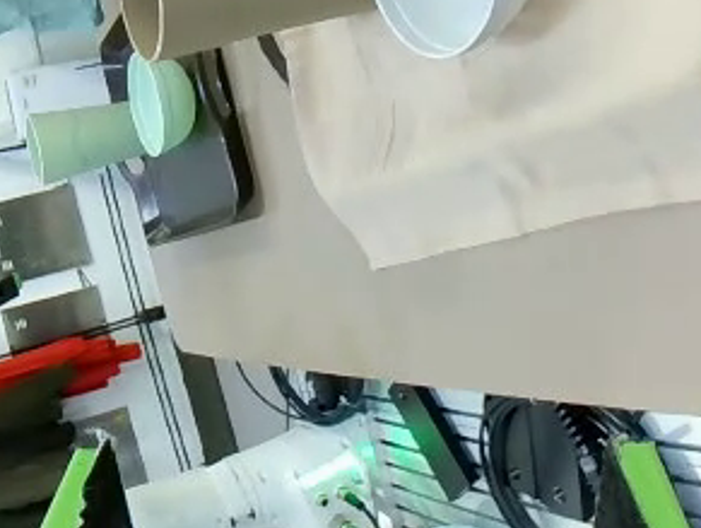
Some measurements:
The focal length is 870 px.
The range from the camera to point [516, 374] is 55.5 cm.
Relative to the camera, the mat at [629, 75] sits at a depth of 37.7 cm.
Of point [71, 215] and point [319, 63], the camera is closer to point [319, 63].
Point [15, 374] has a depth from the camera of 420.5 cm.
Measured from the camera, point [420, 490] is 103.0 cm away.
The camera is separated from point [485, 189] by 51.8 cm.
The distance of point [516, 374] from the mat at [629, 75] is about 23.7 cm.
